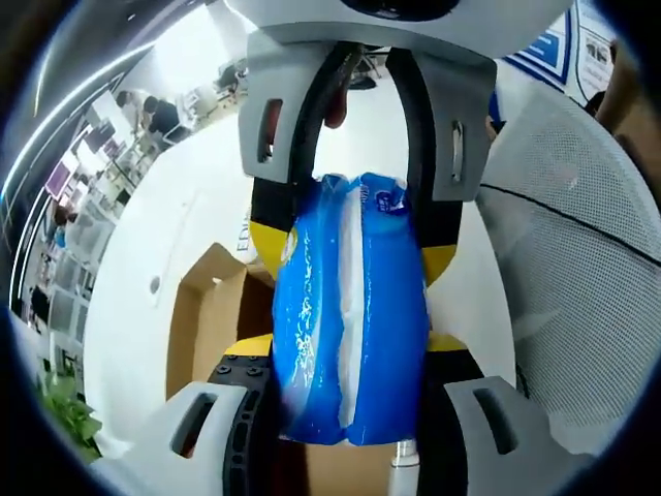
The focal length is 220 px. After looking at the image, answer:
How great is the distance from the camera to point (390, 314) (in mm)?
74

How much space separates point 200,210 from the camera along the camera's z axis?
0.402 meters

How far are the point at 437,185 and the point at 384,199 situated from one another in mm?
30

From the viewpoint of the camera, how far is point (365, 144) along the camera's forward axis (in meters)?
0.394

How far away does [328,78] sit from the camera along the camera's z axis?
0.066 m

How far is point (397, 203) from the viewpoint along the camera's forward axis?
0.103 metres

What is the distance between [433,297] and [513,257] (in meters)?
0.126

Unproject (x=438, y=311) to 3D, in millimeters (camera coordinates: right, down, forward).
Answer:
(110, 79, 218)

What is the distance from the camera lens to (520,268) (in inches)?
8.11

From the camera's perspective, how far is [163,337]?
26.1 cm

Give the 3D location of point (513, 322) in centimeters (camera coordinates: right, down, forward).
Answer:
(22.0, 10.4, 19.8)

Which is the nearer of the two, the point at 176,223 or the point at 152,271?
the point at 152,271

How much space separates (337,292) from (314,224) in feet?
0.108

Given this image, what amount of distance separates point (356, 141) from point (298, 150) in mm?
362

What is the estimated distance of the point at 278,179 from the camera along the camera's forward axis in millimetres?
86

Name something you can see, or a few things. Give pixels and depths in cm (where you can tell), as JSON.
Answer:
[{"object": "white table", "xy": [134, 258]}, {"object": "open cardboard shoe box", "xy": [208, 320], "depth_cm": 23.6}]

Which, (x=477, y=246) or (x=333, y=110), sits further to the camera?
(x=477, y=246)
